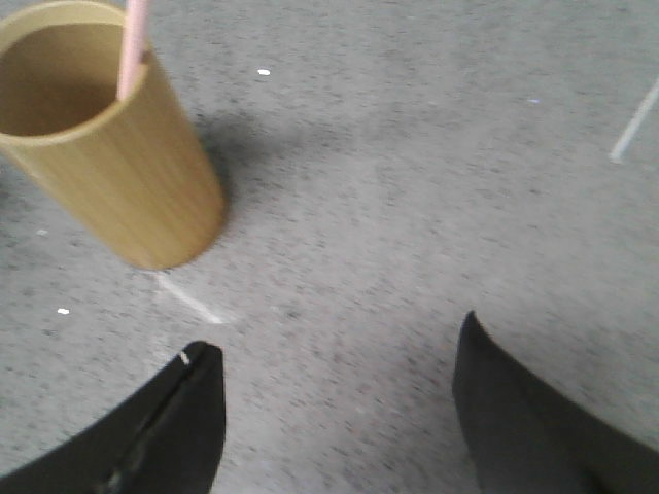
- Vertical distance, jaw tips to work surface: 16.8 cm
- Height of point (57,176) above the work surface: 11.0 cm
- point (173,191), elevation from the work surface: 6.7 cm
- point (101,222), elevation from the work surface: 6.7 cm
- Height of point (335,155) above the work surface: 0.0 cm
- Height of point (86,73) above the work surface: 9.8 cm
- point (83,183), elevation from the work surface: 10.2 cm
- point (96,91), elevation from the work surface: 8.6 cm
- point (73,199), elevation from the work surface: 9.0 cm
